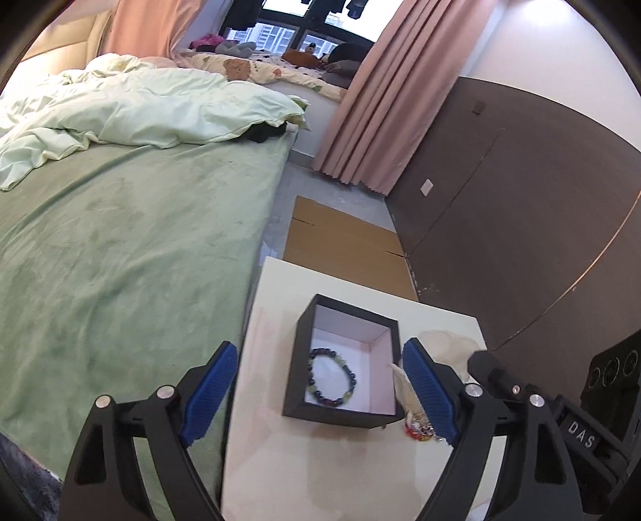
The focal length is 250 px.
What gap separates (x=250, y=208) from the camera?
41.0 centimetres

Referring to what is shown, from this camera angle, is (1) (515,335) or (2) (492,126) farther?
(2) (492,126)

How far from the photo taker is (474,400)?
63mm

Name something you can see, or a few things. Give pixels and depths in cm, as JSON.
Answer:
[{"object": "pale table", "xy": [321, 473], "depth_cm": 17.9}, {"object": "green cover", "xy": [120, 261], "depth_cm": 23.0}, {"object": "dark wall panel", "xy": [521, 221], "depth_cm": 67.0}]

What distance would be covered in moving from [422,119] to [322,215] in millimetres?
968

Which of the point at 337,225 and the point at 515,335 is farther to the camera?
the point at 337,225

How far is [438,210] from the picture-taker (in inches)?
46.11

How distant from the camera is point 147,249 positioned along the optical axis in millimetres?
260

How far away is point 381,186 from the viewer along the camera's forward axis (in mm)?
1697

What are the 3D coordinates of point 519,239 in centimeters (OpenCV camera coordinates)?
(72.0, -12.6, 67.2)

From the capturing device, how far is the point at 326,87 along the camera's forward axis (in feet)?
4.13

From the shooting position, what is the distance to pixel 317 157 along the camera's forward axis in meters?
1.53

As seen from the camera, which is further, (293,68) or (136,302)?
(293,68)

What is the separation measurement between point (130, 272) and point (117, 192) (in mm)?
192

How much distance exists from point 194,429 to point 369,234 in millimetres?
1396

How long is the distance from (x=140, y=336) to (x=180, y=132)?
484 millimetres

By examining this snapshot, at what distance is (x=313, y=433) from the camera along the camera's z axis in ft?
0.68

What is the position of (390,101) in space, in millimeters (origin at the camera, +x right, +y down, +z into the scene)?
(424, -1052, 1191)
